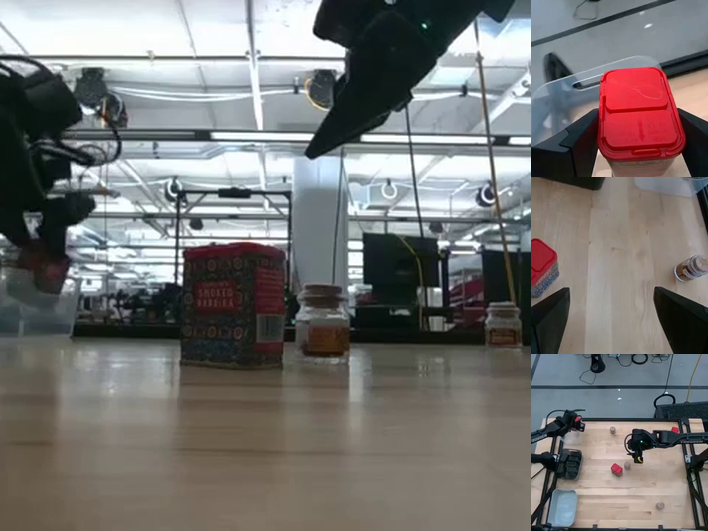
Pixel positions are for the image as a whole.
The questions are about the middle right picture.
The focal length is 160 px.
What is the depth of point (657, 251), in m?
0.354
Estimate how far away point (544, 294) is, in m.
0.278
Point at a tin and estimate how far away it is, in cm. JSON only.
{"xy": [531, 268], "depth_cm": 20.9}
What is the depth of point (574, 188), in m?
0.378
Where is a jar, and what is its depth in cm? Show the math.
Location: (691, 269)
Edge pixels: (687, 259), (695, 278)
Apparent size = sqrt((695 - 687)^2 + (278 - 259)^2) = 21 px
Real size: about 3.9 cm
Distance = focal length * real size / apparent size = 160 * 3.9 / 21 = 29.7 cm
